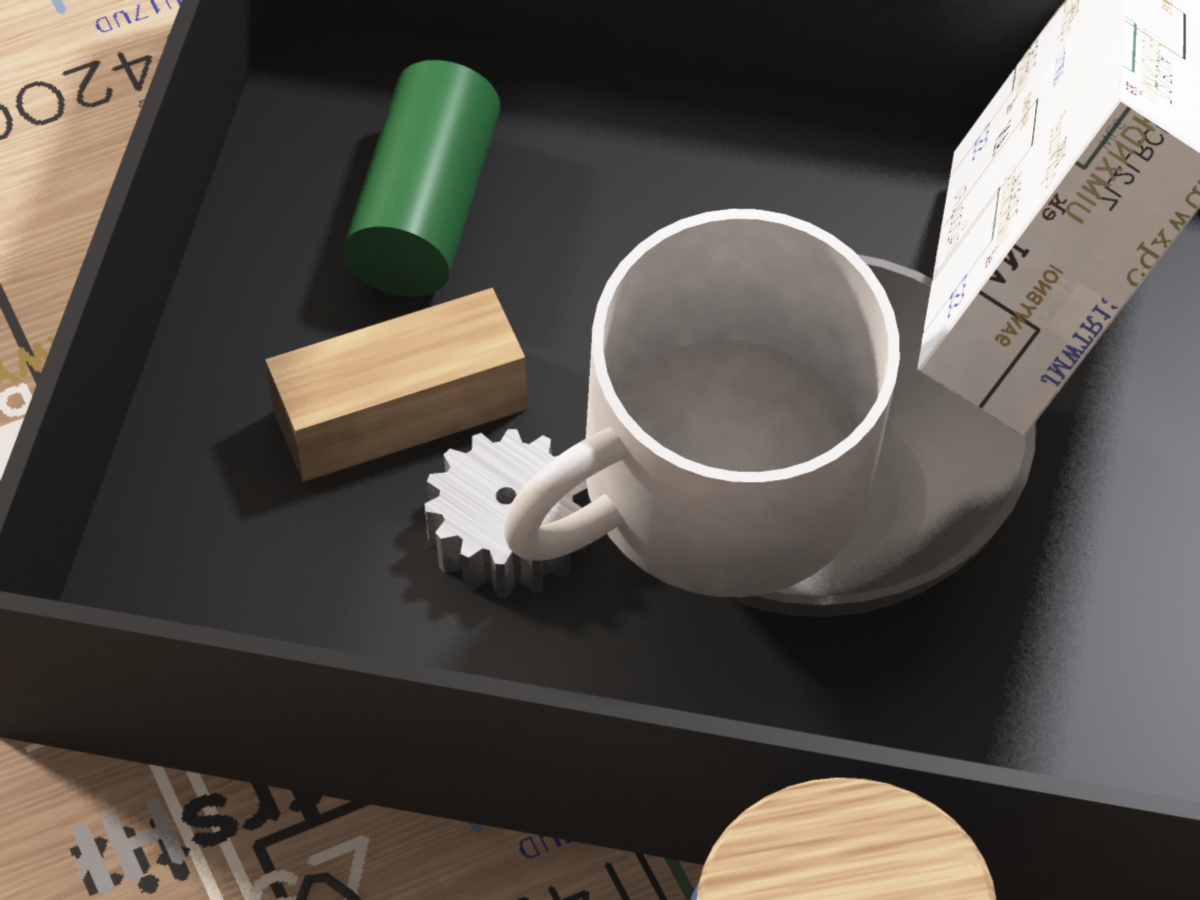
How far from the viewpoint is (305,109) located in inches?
49.82

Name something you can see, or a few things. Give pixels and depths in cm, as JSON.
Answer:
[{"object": "mug", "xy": [729, 391], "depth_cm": 112.1}, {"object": "block", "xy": [398, 384], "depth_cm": 116.4}]

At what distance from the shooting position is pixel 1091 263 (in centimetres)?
104.6

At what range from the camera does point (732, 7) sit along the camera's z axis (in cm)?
123.7

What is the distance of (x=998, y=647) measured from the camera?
44.71 inches

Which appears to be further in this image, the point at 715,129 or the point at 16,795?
the point at 715,129

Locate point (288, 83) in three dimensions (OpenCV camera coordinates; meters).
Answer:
(-0.106, -0.124, 1.272)

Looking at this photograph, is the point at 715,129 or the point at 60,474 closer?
the point at 60,474

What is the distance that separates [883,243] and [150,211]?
0.782 ft

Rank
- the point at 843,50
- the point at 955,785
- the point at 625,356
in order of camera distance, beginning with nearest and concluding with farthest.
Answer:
1. the point at 955,785
2. the point at 625,356
3. the point at 843,50

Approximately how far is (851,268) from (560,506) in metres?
0.14

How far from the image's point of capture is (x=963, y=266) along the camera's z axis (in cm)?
109.4

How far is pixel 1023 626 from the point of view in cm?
114.0

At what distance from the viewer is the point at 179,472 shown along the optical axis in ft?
3.87

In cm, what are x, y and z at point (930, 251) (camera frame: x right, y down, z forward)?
(10.8, -6.5, 122.4)

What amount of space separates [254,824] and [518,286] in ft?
0.69

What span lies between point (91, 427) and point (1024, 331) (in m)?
0.29

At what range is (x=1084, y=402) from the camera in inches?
46.77
